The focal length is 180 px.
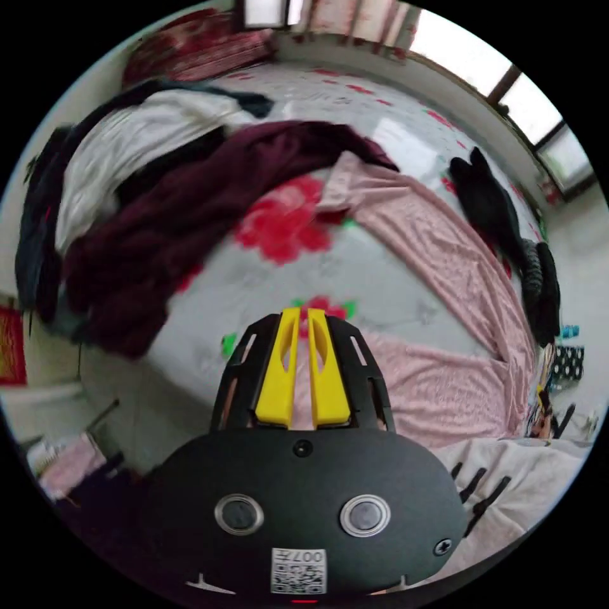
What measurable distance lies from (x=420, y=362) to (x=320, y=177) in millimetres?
390

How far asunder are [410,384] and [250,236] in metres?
0.360

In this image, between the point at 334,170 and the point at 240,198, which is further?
the point at 334,170

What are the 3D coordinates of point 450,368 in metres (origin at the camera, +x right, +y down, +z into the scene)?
(0.278, 0.113, 0.268)

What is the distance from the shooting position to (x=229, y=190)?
0.214 meters

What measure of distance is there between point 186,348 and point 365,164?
483mm

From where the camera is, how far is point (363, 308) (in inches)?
10.31

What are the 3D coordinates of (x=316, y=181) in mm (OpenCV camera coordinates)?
(18, -244, 290)

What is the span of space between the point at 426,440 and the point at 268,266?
0.436m

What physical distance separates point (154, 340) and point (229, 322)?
0.140 metres

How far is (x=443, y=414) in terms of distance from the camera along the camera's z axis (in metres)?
0.256

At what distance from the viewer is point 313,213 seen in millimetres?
277

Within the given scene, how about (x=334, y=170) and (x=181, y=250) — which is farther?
(x=334, y=170)

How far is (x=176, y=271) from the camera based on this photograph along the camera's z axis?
0.211 meters

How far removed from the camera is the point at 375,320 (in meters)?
0.262

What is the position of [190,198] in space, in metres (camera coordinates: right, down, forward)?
(-0.157, -0.150, 0.182)

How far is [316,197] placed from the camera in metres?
0.284

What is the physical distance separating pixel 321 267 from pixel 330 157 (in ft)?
0.829

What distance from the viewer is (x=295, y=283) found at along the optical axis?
25.7 cm

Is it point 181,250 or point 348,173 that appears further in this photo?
point 348,173

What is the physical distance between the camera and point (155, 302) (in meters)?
0.195
